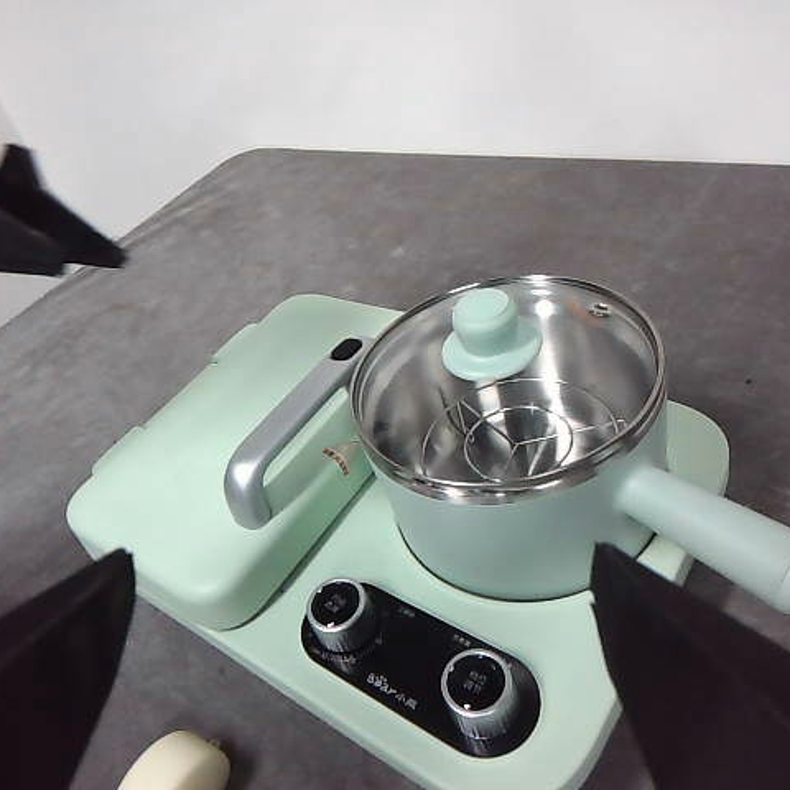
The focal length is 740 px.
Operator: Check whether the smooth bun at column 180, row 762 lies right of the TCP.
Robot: No
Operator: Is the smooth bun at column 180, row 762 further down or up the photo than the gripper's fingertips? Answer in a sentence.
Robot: In the photo, the smooth bun at column 180, row 762 appears further down.
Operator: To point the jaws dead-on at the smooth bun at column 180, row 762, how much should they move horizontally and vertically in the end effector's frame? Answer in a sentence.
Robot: The alignment correction needed for the smooth bun at column 180, row 762 in the tool frame is 3.7 inches left and 9.6 inches down.
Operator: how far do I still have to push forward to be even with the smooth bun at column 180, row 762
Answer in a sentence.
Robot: Only counting the approach direction, the smooth bun at column 180, row 762 is forward of the fingertip plane by 7.3 inches.
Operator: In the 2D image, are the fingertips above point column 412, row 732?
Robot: Yes.
